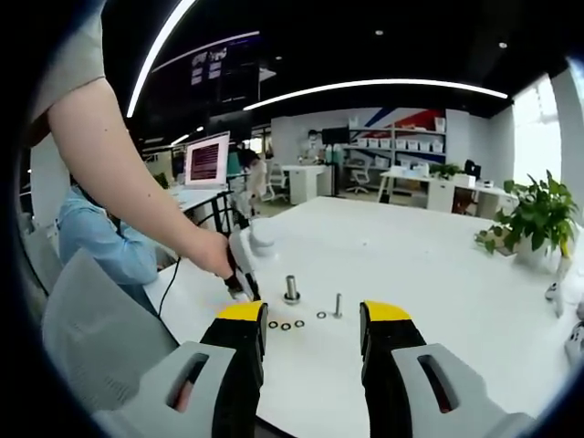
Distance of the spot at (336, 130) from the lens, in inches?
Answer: 155.0 inches.
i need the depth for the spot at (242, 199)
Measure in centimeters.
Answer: 238.0 centimeters.
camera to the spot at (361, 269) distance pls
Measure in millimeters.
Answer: 506 millimeters.
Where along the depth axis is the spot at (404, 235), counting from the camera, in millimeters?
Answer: 700 millimeters.
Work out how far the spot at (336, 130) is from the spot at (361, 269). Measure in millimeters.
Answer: 4051 millimeters.
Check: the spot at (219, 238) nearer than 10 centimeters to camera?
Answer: Nope.
